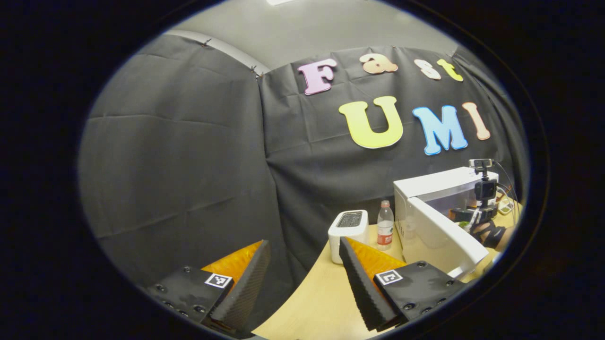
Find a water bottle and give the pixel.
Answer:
(385,229)

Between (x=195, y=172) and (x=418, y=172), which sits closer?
(x=195, y=172)

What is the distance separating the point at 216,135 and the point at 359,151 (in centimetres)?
72.4

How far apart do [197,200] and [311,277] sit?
0.535 metres

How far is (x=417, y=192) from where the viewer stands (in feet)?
1.308

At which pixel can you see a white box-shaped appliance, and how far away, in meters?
(349, 226), 0.481 meters

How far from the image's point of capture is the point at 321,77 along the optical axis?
2.853 feet

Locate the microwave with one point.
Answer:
(436, 187)

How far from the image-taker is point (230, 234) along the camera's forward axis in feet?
1.815

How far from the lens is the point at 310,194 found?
0.851 metres

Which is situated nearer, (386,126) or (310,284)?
(310,284)

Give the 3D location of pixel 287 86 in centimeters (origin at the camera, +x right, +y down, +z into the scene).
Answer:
(-11.1, -72.5, 94.5)

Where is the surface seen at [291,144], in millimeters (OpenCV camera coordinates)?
(-66, -187, 875)

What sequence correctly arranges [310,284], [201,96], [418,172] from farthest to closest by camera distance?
1. [418,172]
2. [201,96]
3. [310,284]

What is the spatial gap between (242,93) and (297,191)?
807 mm

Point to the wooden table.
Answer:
(311, 293)

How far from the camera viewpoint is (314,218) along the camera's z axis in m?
0.869

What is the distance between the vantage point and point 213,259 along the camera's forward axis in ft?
1.441

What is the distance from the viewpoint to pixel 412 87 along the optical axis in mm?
621

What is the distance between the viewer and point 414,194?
0.386 metres

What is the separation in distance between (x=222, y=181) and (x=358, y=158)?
26.62 inches
